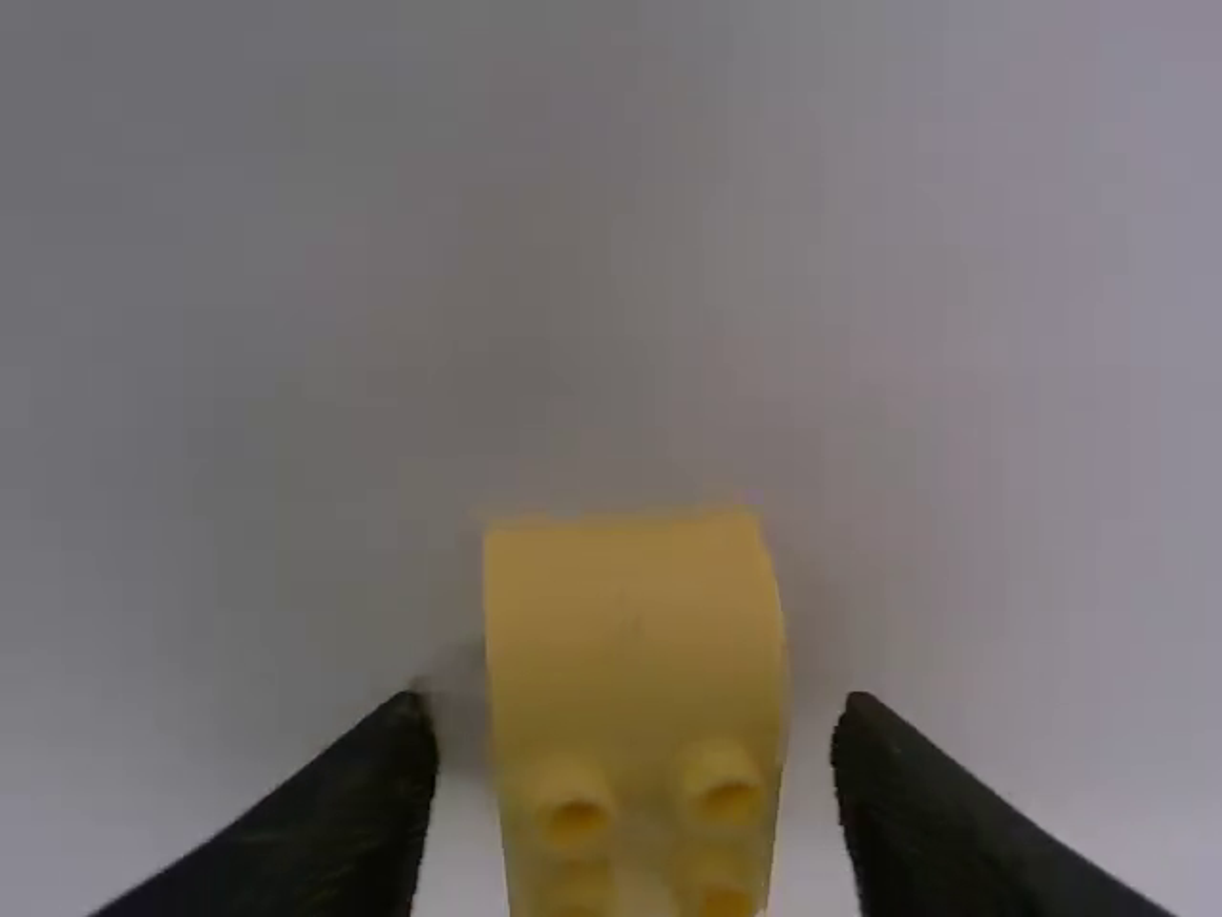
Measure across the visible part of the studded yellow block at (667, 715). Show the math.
Real size ≈ 3.1 cm
Edge pixels: (489, 721), (787, 711)
Size in the image = √((787 − 489)² + (721 − 711)²) = 298 px
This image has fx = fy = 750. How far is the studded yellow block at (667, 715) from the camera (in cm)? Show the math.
Distance from the camera = focal length × real size ÷ size in the image = 750 × 3.1 ÷ 298 = 7.8 cm
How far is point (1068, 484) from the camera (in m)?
0.100
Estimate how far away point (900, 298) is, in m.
0.086
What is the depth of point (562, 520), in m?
0.091
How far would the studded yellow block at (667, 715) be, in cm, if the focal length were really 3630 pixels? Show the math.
Distance from the camera = focal length × real size ÷ size in the image = 3630 × 3.1 ÷ 298 = 37.8 cm
